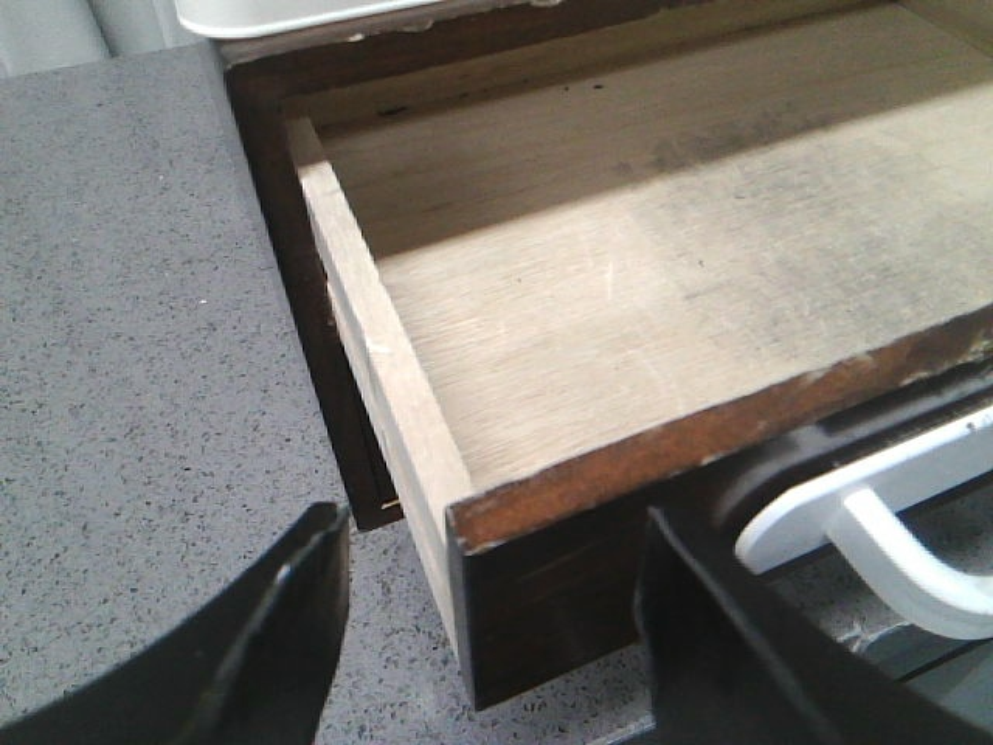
**Aligning with the drawer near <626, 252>. Lateral correction? Vertical correction in millimetres? Positive means right and down.**
(47, -9)

**Aligning with the white handle near <942, 598>. Lateral correction? Vertical correction in millimetres? Use signs: + is right and down.**
(73, 11)

**distance from camera to the drawer in millimetres?**
262

